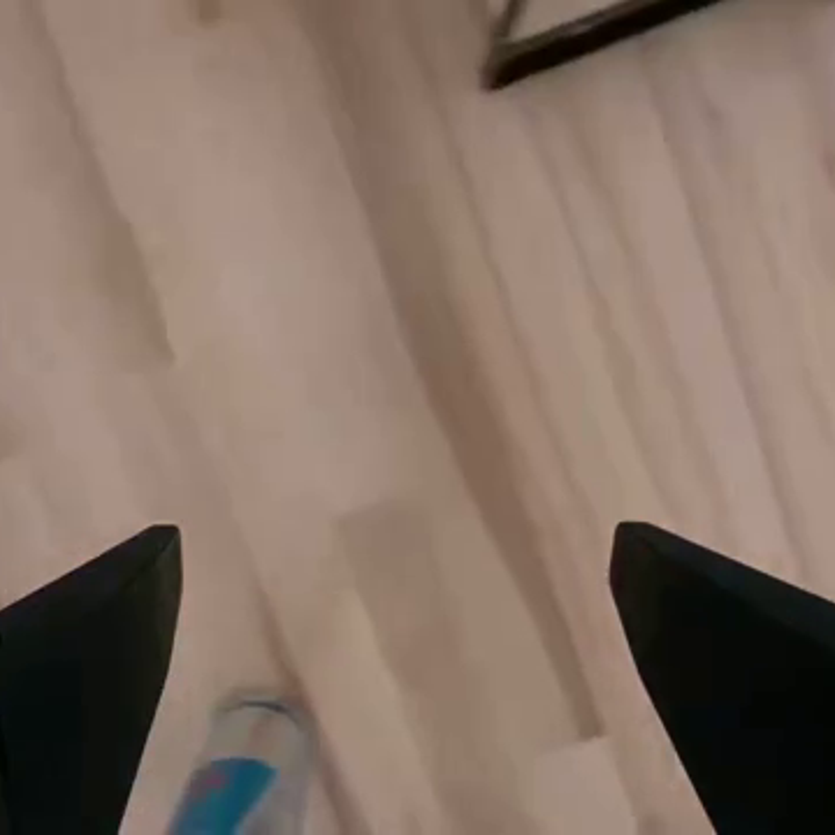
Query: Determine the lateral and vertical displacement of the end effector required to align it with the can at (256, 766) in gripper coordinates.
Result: Left: 4.4cm, then down: 19.7cm.
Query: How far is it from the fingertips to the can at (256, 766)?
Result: 25.4cm.
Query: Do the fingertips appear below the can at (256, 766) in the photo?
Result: No.
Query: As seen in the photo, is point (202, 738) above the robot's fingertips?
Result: No.
